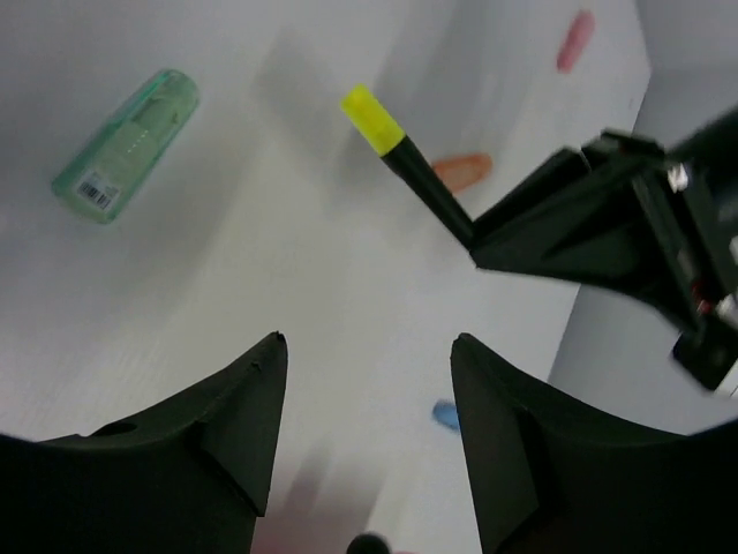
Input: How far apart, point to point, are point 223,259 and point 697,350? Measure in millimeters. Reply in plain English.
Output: The actual distance between point 223,259 and point 697,350 is close to 281 mm.
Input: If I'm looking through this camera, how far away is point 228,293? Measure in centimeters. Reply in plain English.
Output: Relative to the camera, point 228,293 sits at a depth of 26.5 cm.
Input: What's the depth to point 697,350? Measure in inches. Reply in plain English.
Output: Point 697,350 lies at roughly 10.4 in from the camera.
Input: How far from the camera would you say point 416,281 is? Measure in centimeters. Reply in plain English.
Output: The depth of point 416,281 is 38.6 cm.
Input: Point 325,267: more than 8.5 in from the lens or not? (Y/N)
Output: Y.
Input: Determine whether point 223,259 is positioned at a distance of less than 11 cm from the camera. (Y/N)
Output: N.
